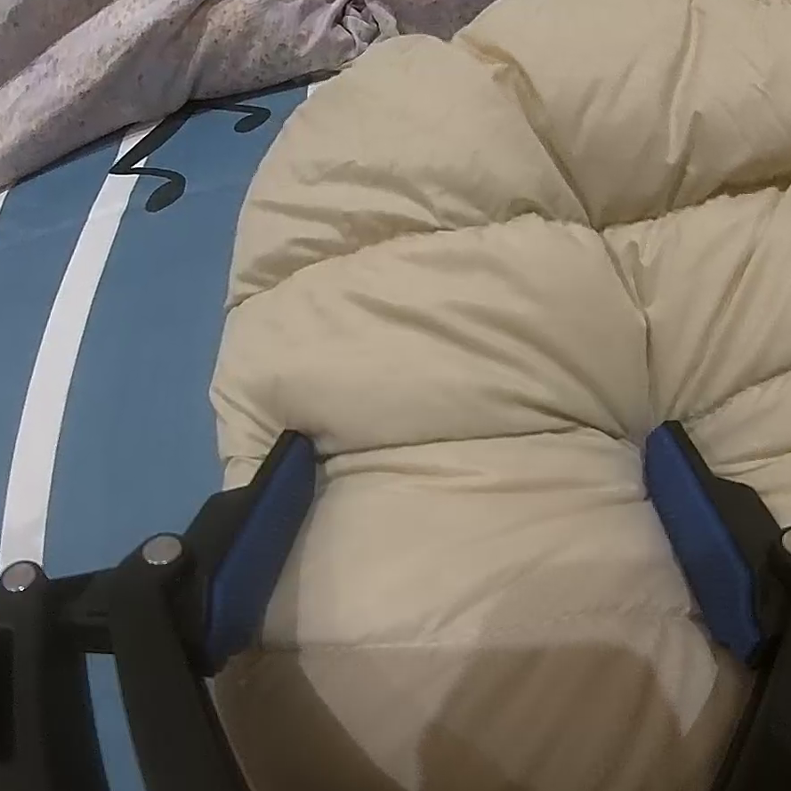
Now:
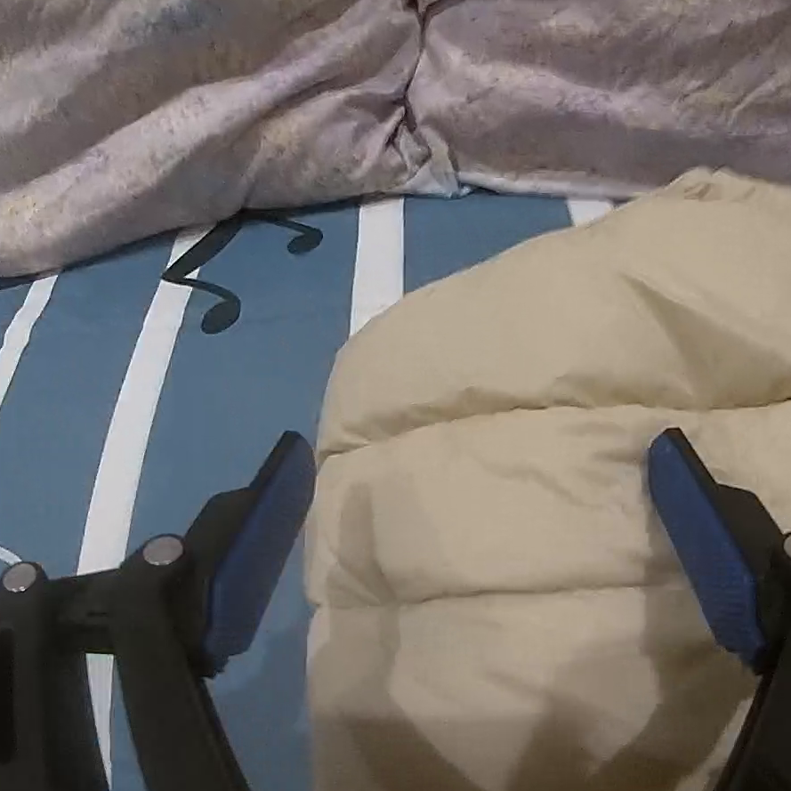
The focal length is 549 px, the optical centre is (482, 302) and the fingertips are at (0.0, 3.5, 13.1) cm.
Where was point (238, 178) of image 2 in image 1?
[185, 65]
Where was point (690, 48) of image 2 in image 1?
out of view
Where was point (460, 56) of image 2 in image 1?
out of view
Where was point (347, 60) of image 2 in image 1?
out of view
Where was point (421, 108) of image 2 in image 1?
out of view
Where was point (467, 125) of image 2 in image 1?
out of view
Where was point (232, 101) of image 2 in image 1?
out of view
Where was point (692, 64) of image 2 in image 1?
out of view
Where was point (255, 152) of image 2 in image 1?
[202, 36]
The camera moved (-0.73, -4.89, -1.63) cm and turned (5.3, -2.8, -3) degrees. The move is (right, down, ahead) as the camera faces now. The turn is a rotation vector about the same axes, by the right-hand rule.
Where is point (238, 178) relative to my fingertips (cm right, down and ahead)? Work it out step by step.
Same point in image 1: (185, 65)
Lens distortion: too large to triangulate
Depth by eye ≈ 31.2 cm
Right of the camera ≈ -15.2 cm
Down from the camera ≈ -7.7 cm
From the fingertips = (right, down, depth) − fingertips = (-15.2, -7.7, 31.2) − (0.0, 3.5, 13.1) = (-15.2, -11.2, 18.1) cm
Would the fingertips close on that exact spot? no
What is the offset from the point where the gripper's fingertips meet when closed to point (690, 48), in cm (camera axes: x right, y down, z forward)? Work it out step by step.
Same point in image 1: out of view, so can't triangulate
Depth by eye ≈ 28.1 cm
Right of the camera ≈ 12.2 cm
Down from the camera ≈ -14.9 cm
From the fingertips = (right, down, depth) − fingertips = (12.2, -14.9, 28.1) − (0.0, 3.5, 13.1) = (12.2, -18.4, 15.0) cm
Would the fingertips close on that exact spot? no
